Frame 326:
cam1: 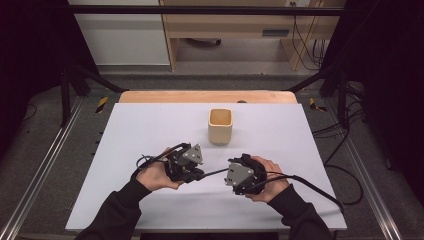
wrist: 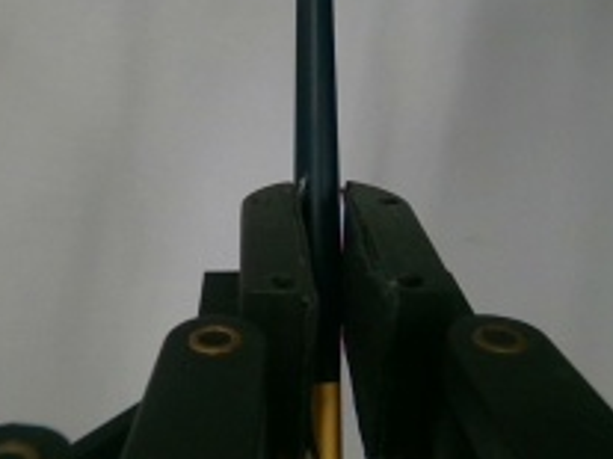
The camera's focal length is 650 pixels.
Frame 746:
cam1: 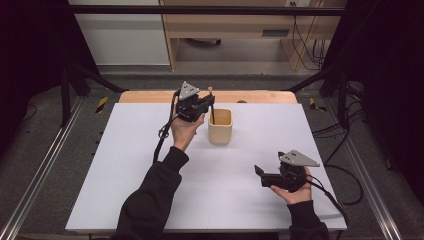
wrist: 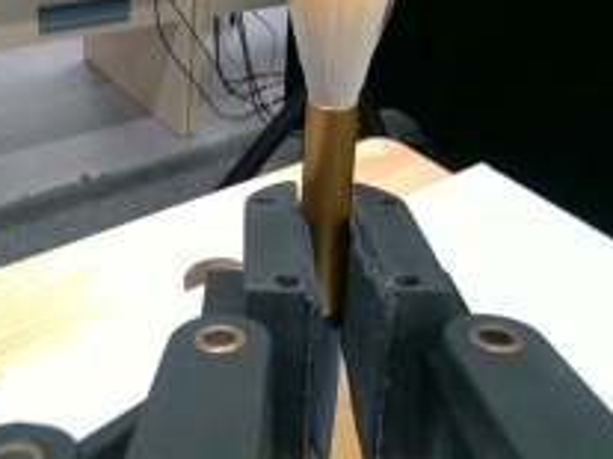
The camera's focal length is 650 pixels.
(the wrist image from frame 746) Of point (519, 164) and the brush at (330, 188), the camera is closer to the brush at (330, 188).
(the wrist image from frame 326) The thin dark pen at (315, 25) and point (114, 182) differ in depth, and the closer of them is the thin dark pen at (315, 25).
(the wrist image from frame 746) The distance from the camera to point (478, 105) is one hundred thirty-nine centimetres.
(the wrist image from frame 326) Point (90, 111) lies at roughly twenty-one centimetres from the camera.
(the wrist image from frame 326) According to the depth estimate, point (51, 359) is nineteen centimetres from the camera.
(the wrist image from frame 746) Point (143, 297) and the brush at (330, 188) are thirty-one centimetres apart.
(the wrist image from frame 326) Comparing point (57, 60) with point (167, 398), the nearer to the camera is point (167, 398).
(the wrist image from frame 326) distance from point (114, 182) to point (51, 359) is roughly six centimetres
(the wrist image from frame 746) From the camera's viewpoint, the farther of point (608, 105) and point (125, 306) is point (608, 105).
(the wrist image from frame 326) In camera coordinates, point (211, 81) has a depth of twenty-one centimetres.
